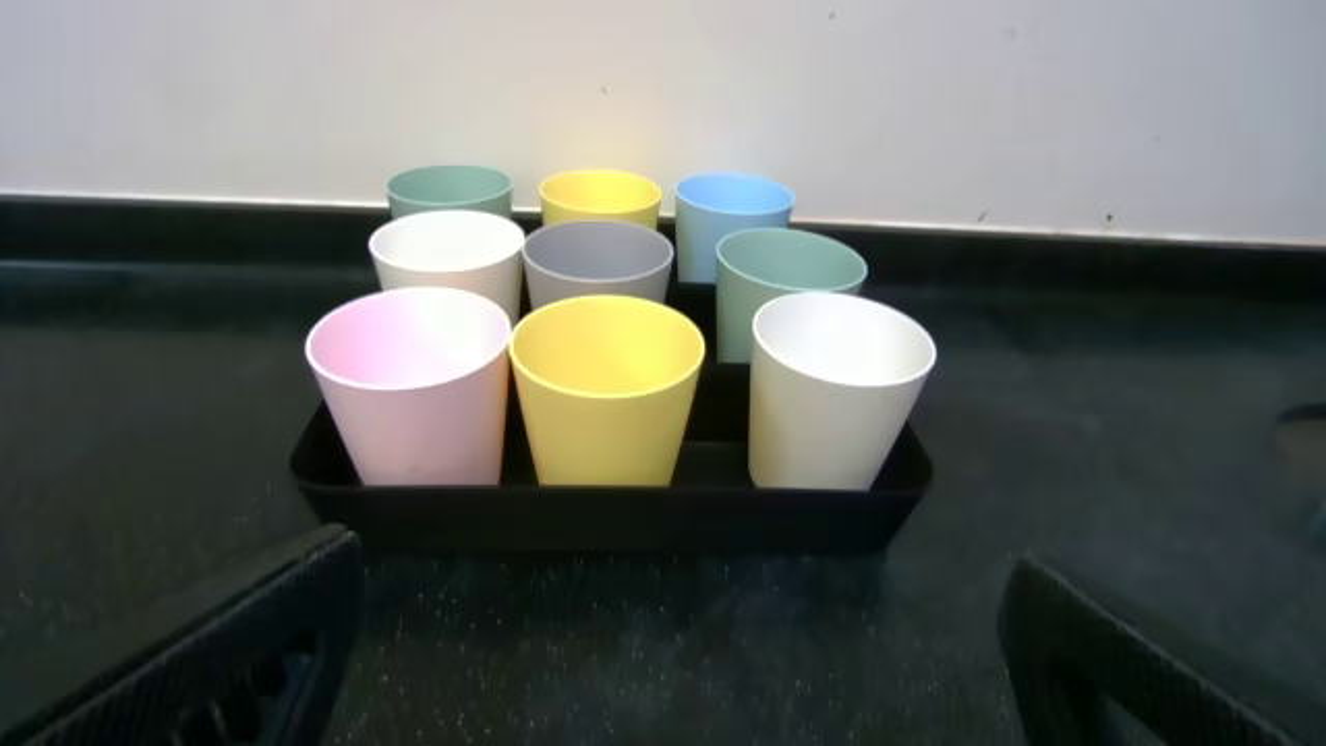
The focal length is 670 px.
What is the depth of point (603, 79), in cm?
42.8
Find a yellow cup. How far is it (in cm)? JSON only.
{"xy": [606, 349], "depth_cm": 29.2}
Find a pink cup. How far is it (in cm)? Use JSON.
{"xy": [407, 349], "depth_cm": 28.1}
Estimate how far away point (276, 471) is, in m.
0.317
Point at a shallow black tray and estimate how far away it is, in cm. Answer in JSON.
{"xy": [707, 514], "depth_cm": 26.9}
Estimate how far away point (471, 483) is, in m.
0.272
